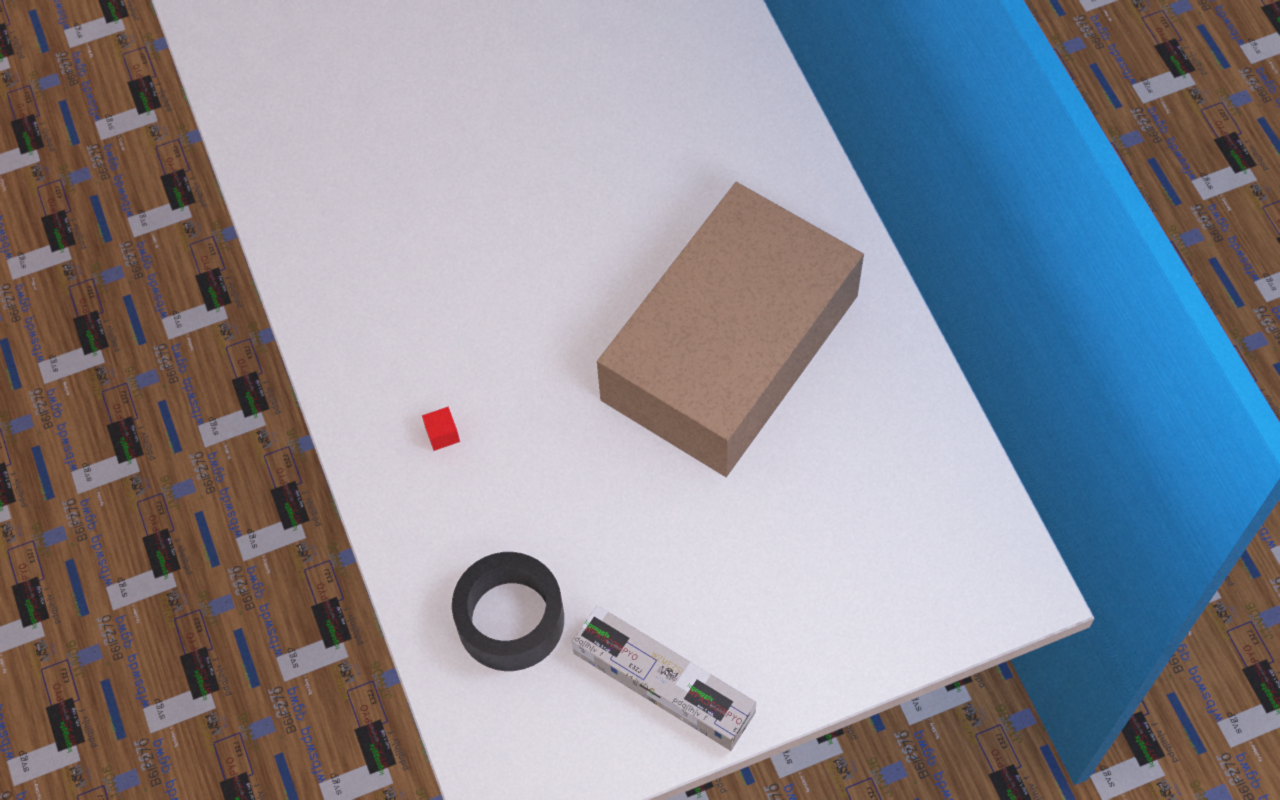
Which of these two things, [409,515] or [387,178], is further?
[387,178]

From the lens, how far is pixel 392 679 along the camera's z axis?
2.75m

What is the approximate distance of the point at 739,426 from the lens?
76.59 inches

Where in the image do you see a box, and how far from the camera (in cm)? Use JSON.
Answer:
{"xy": [664, 677], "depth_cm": 188.7}

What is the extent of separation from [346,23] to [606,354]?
57.4 cm

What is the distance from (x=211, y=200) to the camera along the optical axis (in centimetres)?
309.0

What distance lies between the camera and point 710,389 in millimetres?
1958

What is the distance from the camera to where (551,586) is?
1.92 m

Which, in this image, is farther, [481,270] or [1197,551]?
[481,270]

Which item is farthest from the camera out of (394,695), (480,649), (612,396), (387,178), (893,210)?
(394,695)

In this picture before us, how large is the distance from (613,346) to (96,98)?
152.6cm

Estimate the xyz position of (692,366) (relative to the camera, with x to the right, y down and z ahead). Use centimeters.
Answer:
(5.2, -3.3, 197.0)

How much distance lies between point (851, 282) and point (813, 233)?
6.4 cm

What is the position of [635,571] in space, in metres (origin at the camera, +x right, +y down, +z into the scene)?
(-0.004, 0.171, 1.976)

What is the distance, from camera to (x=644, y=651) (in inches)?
74.76

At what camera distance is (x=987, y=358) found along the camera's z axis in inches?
93.11

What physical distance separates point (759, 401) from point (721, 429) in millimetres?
53

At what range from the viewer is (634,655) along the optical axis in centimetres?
189.7
